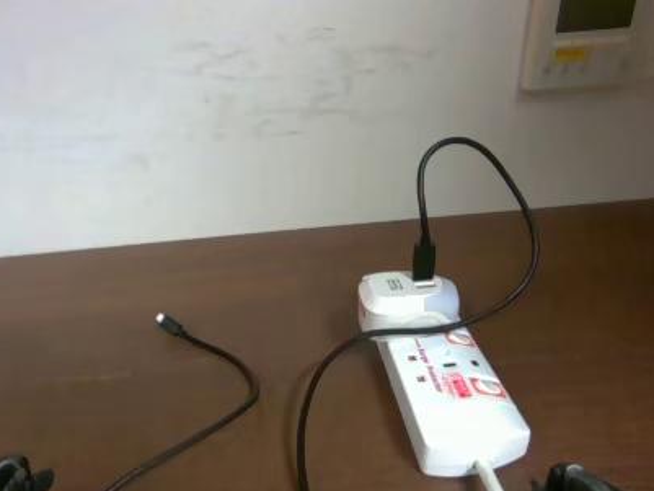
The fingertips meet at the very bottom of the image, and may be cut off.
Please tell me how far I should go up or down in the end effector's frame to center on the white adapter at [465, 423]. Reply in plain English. In the gripper's frame, the vertical correction needed to align with the white adapter at [465, 423] is 12.4 cm down.
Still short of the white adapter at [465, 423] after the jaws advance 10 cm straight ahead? Yes.
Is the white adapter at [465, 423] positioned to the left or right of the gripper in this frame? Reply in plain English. Relative to my fingers, the white adapter at [465, 423] is on my right.
